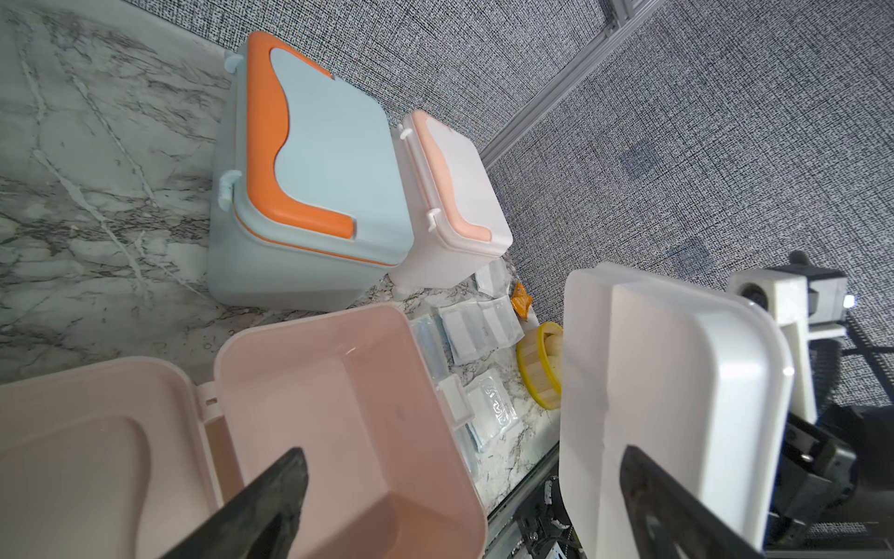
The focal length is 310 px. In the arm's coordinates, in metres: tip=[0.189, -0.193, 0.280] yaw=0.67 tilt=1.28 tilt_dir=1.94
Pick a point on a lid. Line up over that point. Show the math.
Lid: at (324, 201)
Going straight down, the gripper lands at: (218, 519)
Offset right in the picture ≈ -0.042 m (as if seen from straight overhead; perspective puts the point's pixel right of the landing spot)
Offset up in the picture ≈ 0.190 m
Picture right, in the arm's axes = (cos(yaw), sin(yaw)) = (cos(0.67), sin(0.67)) = (0.784, 0.621)
Picture up, in the arm's axes = (-sin(yaw), cos(yaw)) = (-0.621, 0.784)
Move = offset right × picture right + offset up × picture up = -0.042 × (0.784, 0.621) + 0.190 × (-0.621, 0.784) = (-0.151, 0.123) m
New position = tip + move = (0.189, -0.193) + (-0.151, 0.123) = (0.038, -0.070) m
Distance to move = √((-0.151)² + 0.123²) = 0.195 m
Lined up before the move (within 0.02 m)? 0.195 ≥ 0.02, so no
